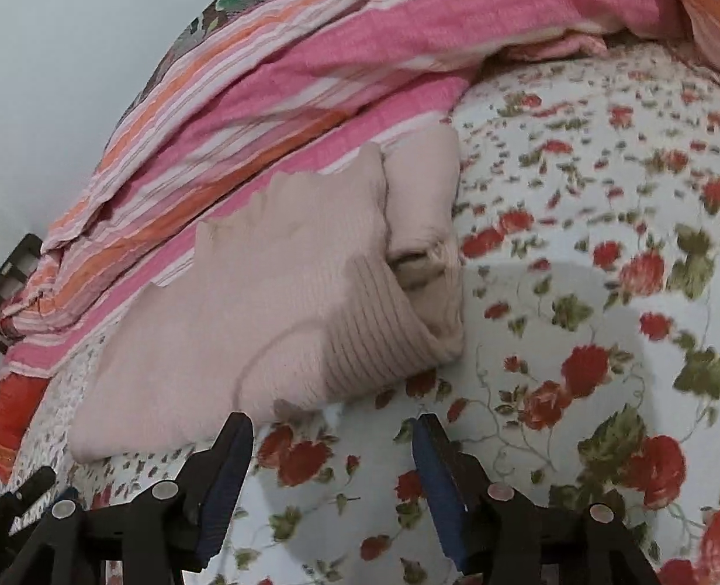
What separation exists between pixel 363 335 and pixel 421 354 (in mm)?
22

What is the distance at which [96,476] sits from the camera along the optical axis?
8.70 inches

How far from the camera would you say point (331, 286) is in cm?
15.2

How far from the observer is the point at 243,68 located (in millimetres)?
326

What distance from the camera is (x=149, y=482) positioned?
17.8 cm

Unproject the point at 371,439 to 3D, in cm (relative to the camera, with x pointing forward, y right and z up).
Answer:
(12.4, 0.5, -5.3)

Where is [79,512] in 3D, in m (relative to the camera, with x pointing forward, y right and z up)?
(0.052, -0.065, -0.049)

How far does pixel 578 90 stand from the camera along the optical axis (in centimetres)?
22.6

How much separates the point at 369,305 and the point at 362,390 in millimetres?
32

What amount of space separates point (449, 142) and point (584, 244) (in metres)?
0.125

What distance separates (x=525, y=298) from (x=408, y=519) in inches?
3.60

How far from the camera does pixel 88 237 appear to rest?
19.75 inches

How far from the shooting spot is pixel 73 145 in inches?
26.28

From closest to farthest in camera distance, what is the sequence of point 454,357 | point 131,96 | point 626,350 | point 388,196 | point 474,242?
point 626,350
point 454,357
point 474,242
point 388,196
point 131,96

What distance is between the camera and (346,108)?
35.6 cm

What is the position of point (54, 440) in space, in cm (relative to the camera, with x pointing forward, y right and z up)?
(35.5, -45.2, -20.8)

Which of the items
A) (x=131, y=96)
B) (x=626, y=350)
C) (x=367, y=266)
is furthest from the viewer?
(x=131, y=96)

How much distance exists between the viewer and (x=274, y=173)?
0.402 m

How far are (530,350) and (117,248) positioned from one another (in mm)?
604

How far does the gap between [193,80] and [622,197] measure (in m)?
0.441

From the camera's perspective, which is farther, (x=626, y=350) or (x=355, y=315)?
(x=355, y=315)

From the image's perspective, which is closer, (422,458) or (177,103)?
(422,458)

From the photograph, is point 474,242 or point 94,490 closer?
point 474,242
